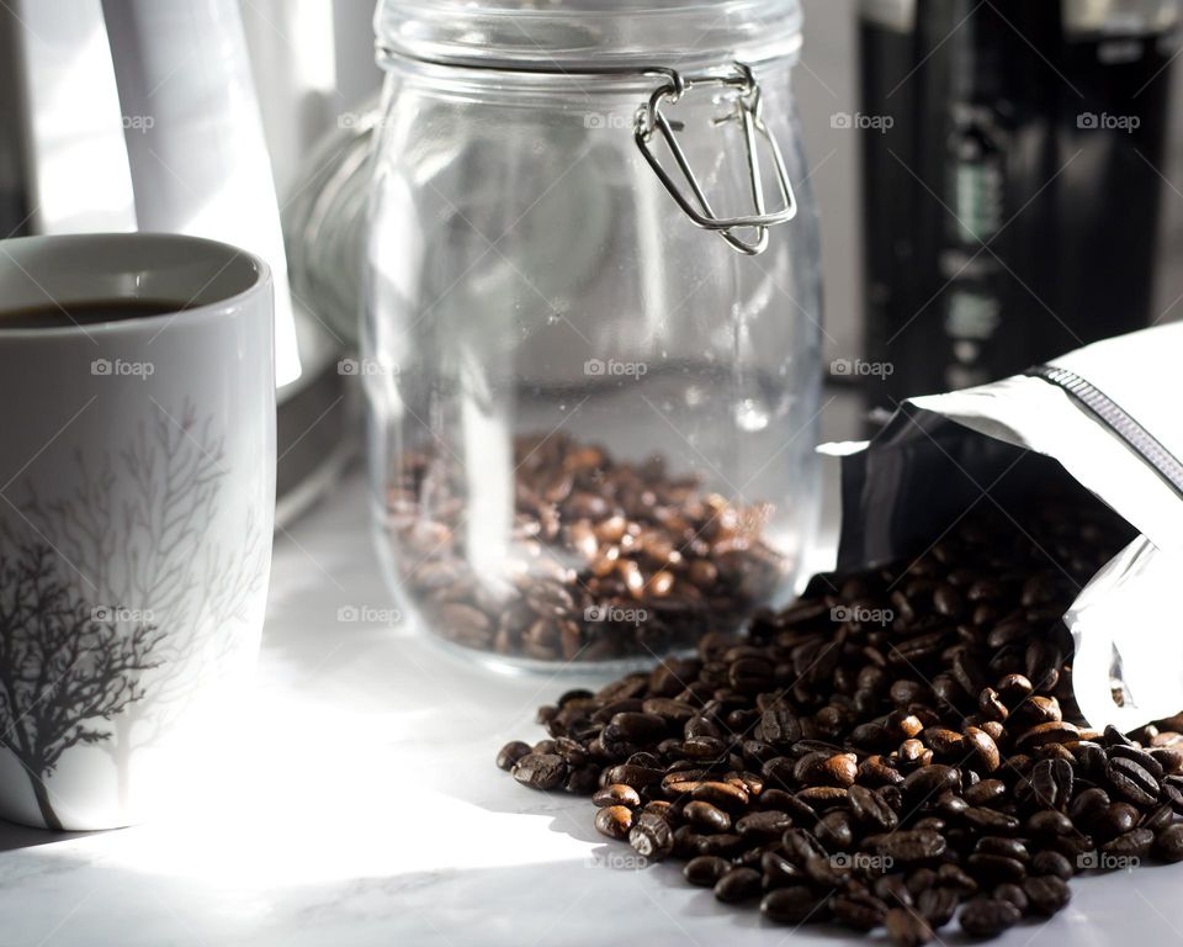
<question>Please tell me how long the roasted coffee bean located at 907,846 is.</question>
<answer>It's about 1.3 centimetres long.</answer>
